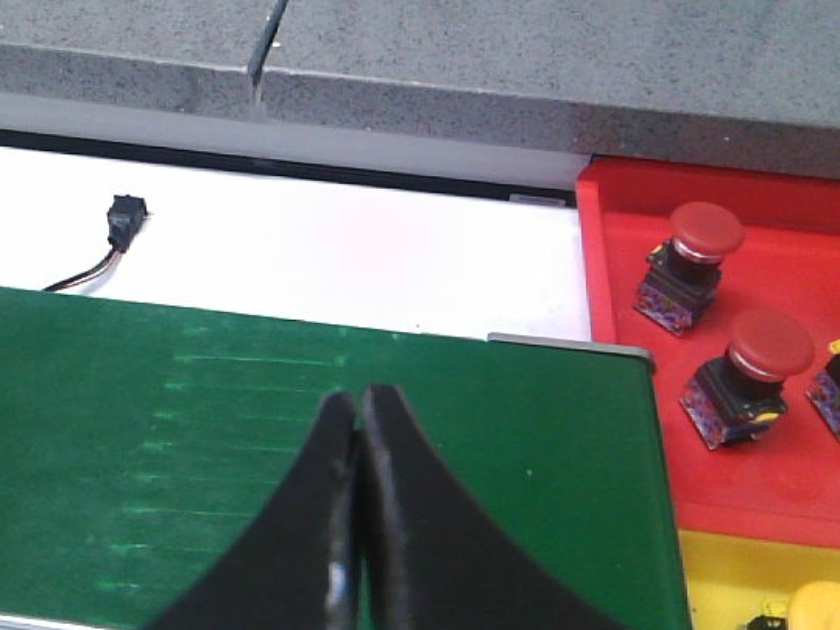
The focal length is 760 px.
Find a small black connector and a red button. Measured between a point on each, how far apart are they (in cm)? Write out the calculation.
Small black connector: at (128, 211), depth ≈ 49.3 cm
Red button: at (706, 226), depth ≈ 40.3 cm
Difference in the image plane ≈ 33.2 cm
Depth difference = 49.3 - 40.3 = 9.0 cm
Straight-line distance = √(difference in the image plane² + depth difference²) = √(33.2² + 9.0²) = 34.4 cm
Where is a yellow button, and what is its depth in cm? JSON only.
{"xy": [823, 605], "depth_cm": 27.6}
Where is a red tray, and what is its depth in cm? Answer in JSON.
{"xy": [786, 485], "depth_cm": 38.5}
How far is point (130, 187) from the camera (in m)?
0.526
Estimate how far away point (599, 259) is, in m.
0.450
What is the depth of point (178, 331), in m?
0.359
